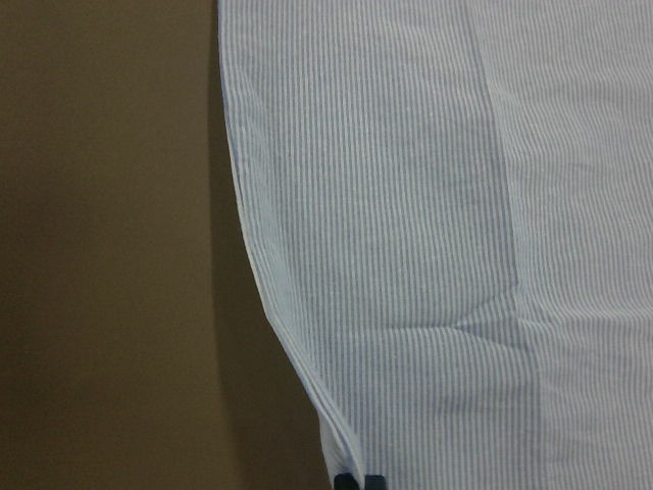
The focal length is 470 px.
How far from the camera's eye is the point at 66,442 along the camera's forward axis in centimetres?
17.8

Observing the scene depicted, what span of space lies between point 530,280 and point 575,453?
0.076 metres

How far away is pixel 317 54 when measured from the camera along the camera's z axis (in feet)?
0.761

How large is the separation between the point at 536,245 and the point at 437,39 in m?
0.115

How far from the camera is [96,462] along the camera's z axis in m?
0.178

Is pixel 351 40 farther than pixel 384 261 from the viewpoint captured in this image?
Yes

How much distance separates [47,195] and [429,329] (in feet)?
0.566

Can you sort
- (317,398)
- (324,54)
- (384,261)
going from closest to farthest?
1. (317,398)
2. (384,261)
3. (324,54)

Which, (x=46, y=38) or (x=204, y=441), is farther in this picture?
(x=46, y=38)

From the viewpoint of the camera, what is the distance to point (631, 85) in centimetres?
25.1

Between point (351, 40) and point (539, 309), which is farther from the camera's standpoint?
point (351, 40)

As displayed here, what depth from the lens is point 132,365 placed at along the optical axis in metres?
0.188

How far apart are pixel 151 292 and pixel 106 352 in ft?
0.094

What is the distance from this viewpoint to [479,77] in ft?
0.783

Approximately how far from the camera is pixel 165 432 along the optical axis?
0.604ft

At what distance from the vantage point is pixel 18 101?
0.682 feet

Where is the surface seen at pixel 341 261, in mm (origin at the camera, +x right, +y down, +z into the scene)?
(6, 6, 209)

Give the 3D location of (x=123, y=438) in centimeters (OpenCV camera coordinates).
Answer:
(-7.8, 7.3, 18.2)

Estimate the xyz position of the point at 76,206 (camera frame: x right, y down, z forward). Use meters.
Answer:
(-0.106, -0.017, 0.200)

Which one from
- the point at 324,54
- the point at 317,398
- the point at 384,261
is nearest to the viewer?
the point at 317,398

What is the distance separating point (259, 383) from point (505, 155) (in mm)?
155

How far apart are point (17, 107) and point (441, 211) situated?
0.195 metres

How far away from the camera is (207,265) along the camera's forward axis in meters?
0.202
